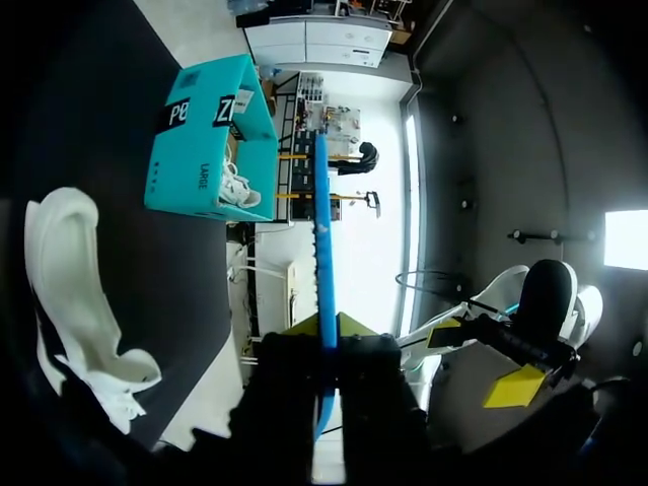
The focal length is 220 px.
the spot at pixel 424,302 z-depth (feet): 10
the spot at pixel 312,59 depth estimate (feet): 7
3D dist the spot at pixel 463,265 to the spot at pixel 312,59 (feet): 13
real distance the spot at pixel 201,357 to the spot at pixel 355,268 (feet): 10
depth to the spot at pixel 423,132 (feet): 10
the spot at pixel 463,265 depth estimate (feet): 9
